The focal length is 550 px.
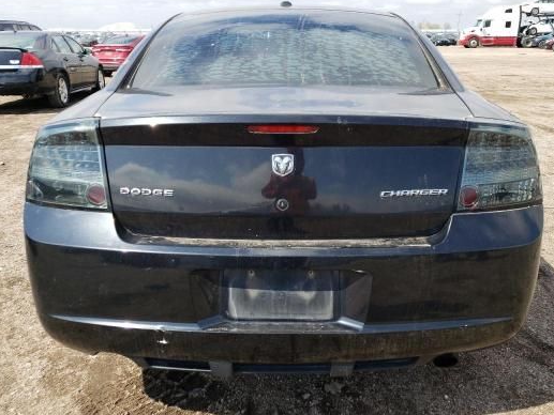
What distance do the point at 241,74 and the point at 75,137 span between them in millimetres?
797

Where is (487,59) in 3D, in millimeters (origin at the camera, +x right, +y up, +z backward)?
(10913, 7710, -28583)

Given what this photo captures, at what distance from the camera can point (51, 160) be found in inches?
78.0

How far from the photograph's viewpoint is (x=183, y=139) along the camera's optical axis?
1.83m

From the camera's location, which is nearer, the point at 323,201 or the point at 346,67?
the point at 323,201

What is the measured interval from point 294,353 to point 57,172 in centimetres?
104

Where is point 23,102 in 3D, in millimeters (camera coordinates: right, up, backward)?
(-5493, 2283, -12086)

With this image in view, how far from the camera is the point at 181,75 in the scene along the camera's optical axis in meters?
2.46

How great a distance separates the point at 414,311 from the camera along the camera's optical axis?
1.86 meters

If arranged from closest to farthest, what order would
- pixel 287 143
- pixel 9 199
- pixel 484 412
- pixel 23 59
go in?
pixel 287 143, pixel 484 412, pixel 9 199, pixel 23 59

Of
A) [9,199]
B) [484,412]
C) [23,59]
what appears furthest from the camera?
[23,59]

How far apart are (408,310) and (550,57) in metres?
33.1

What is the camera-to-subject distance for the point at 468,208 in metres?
1.87

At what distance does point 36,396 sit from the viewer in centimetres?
240

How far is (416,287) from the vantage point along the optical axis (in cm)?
183

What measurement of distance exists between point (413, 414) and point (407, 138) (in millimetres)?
1174

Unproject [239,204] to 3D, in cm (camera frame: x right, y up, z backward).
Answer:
(-12, 1, -181)

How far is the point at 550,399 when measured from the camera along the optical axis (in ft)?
7.65

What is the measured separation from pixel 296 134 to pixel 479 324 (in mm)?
929

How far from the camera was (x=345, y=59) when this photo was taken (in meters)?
2.50

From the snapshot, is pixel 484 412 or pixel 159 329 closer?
pixel 159 329

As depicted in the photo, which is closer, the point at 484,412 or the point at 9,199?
the point at 484,412

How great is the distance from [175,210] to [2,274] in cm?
233
